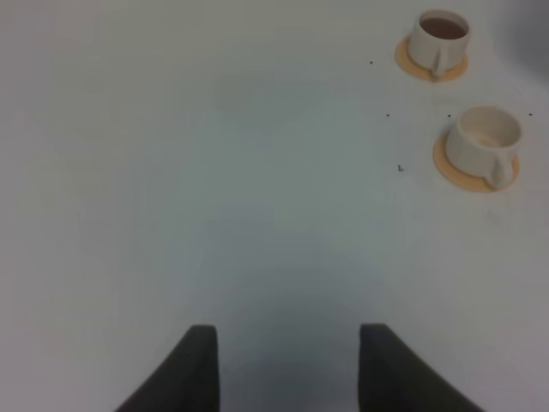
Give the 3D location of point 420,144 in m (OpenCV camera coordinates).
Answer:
(0.111, -0.051, 0.408)

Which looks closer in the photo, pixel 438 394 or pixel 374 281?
pixel 438 394

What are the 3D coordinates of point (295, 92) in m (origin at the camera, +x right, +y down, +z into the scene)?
(0.014, -0.098, 0.435)

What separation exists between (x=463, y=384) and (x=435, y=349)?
2.4 centimetres

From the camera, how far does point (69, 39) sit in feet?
1.51

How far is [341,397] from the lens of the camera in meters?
0.30

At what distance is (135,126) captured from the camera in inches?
16.07

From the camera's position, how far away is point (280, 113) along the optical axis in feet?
1.38

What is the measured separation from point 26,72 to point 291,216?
259 millimetres

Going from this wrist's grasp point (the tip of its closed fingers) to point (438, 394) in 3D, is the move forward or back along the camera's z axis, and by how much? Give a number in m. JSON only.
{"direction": "back", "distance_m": 0.036}

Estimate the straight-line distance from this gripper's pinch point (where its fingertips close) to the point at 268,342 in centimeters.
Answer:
20.0

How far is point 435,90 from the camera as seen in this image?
1.449 feet

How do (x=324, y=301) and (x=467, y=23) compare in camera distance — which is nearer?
(x=324, y=301)

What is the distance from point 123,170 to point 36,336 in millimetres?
129

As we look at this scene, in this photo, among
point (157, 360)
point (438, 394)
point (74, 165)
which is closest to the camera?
point (438, 394)

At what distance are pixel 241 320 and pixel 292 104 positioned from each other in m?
0.19

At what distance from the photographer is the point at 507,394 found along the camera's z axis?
0.997 ft

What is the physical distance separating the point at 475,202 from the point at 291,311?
16.0cm

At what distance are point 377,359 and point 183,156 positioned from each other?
313mm

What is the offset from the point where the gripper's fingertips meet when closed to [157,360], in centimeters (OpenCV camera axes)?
(-7.5, 5.9, 18.6)

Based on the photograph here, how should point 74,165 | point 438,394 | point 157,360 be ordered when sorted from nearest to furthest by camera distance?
1. point 438,394
2. point 157,360
3. point 74,165

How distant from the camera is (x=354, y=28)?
483 millimetres

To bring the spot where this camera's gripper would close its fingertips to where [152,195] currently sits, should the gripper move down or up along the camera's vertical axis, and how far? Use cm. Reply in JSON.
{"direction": "up", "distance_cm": 4.0}

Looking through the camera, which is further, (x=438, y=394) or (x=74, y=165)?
(x=74, y=165)

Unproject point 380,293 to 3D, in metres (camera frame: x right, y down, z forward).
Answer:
(0.065, 0.054, 0.337)

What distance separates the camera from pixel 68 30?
18.43 inches

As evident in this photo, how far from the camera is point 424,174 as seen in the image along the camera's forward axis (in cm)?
39.2
